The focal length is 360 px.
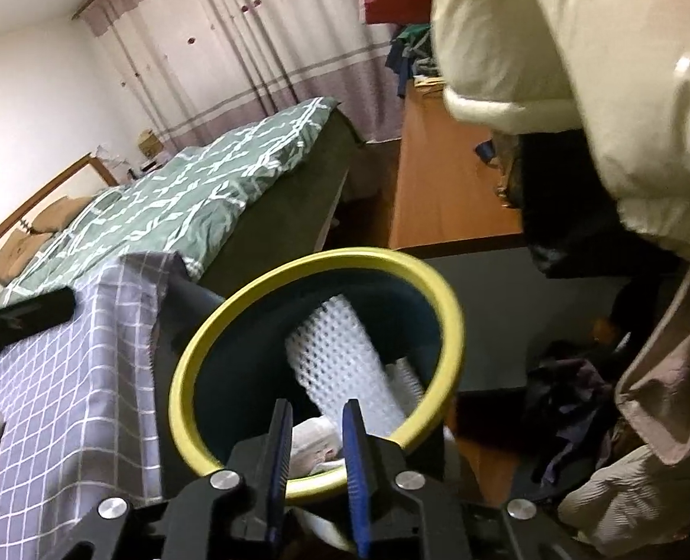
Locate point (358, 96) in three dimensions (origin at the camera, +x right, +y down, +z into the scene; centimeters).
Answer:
(12.1, -139.5, 250.7)

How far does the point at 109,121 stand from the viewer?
2.665 meters

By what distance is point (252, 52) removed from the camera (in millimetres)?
2404

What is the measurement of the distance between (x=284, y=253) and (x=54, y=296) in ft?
3.321

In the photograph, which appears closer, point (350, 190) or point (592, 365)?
point (592, 365)

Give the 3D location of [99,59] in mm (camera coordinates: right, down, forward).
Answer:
(-2255, -2244, 2419)

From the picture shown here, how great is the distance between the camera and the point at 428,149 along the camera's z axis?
0.822 m

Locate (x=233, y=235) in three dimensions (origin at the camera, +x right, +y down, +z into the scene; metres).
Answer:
(-0.291, -0.121, 0.926)

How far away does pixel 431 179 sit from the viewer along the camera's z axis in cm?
68.6

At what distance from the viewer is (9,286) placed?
1477 mm

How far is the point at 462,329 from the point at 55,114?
11.303ft

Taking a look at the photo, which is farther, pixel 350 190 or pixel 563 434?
pixel 350 190

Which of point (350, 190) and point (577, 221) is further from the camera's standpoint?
point (350, 190)

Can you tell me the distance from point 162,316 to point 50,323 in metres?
0.268

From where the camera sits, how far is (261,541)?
57 mm

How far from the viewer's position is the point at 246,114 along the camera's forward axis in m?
2.746

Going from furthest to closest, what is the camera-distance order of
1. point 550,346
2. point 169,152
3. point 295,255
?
1. point 169,152
2. point 295,255
3. point 550,346

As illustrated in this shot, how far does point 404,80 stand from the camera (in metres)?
1.808

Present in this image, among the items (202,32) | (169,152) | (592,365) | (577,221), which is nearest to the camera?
(577,221)

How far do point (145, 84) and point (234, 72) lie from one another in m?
0.905

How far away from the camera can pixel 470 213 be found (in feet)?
1.801

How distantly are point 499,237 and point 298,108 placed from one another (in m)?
1.690

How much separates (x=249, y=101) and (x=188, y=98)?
1.923ft
